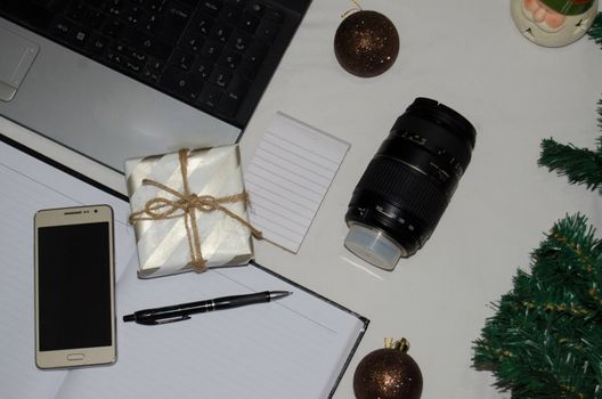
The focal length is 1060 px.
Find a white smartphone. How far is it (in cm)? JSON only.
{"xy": [74, 287], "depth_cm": 92.4}
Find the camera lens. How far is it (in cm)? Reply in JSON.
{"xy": [409, 182], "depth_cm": 89.1}
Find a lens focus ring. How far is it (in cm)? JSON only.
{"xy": [404, 189], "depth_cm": 89.0}
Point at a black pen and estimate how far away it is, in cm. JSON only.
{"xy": [201, 307], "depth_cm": 91.7}
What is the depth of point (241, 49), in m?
0.941
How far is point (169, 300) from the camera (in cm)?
92.7
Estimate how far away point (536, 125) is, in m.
0.961
